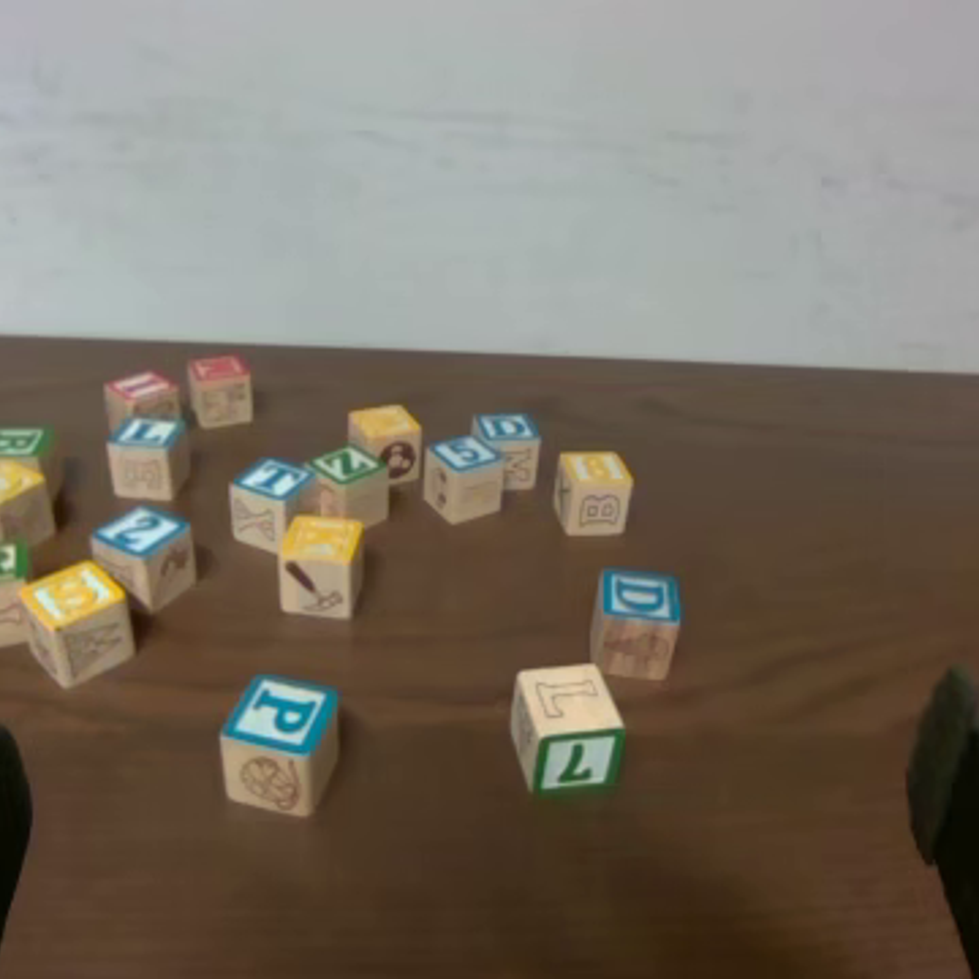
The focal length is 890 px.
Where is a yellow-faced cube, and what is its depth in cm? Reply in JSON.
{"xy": [77, 602], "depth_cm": 32.1}
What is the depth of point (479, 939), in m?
0.253
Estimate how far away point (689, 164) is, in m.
0.574
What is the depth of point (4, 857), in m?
0.088
